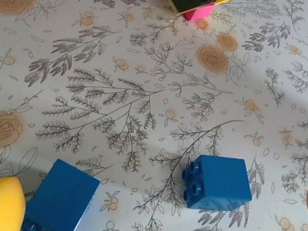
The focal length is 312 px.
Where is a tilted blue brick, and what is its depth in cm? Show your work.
Location: (60, 204)
Endpoints: (34, 193), (80, 219)
Apparent span = sqrt((80 - 34)^2 + (219 - 193)^2) = 53 px
Actual span ≈ 3.1 cm
Distance from the camera = focal length * actual span / apparent span = 312 * 3.1 / 53 = 18.2 cm
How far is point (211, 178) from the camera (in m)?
0.224
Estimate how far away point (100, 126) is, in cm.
25.6
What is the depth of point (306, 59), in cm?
40.8
